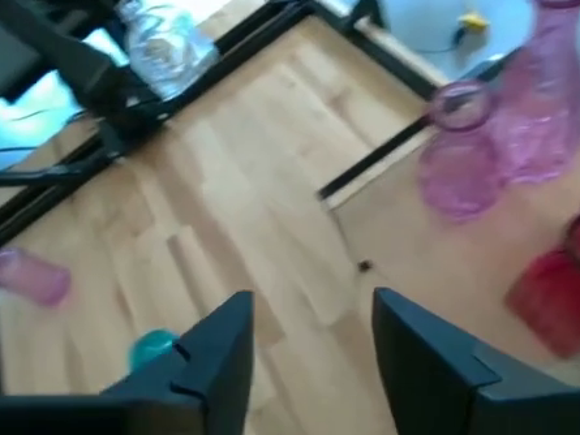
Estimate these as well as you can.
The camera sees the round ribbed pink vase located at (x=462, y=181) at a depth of 28.6 cm.
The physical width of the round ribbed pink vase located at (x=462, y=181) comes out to 4.7 cm.
